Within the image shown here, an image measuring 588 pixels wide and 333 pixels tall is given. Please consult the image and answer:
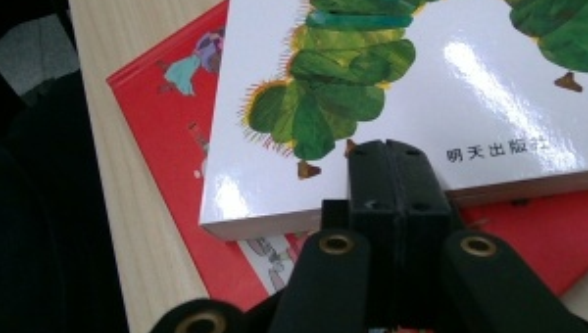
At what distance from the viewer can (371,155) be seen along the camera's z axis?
0.300 ft

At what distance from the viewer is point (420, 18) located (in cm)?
13.2

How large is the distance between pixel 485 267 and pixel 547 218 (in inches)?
2.26

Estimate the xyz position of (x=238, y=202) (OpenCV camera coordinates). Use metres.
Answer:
(-0.015, 0.010, 0.121)

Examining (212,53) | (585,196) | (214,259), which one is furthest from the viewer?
(212,53)

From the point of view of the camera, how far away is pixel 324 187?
10.6 centimetres

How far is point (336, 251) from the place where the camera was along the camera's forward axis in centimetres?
6.8

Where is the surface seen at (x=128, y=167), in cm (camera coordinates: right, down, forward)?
(-6.5, 0.0, 17.6)

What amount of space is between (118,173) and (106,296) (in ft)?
0.378

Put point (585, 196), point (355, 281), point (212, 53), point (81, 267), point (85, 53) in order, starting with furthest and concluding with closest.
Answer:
point (81, 267), point (85, 53), point (212, 53), point (585, 196), point (355, 281)

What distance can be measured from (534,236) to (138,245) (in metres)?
0.127

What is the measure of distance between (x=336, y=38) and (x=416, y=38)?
0.088 feet

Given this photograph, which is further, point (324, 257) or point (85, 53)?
point (85, 53)

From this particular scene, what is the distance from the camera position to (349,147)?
0.108 meters

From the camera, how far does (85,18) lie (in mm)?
245

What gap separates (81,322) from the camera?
0.247 meters

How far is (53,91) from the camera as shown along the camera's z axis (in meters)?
0.364

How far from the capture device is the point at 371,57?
0.131 meters

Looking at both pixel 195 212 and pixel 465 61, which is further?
pixel 195 212

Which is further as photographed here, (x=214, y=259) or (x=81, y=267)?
(x=81, y=267)

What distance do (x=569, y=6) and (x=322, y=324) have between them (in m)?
0.121

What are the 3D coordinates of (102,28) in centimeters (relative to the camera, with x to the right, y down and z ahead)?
(-10.1, -7.4, 23.5)
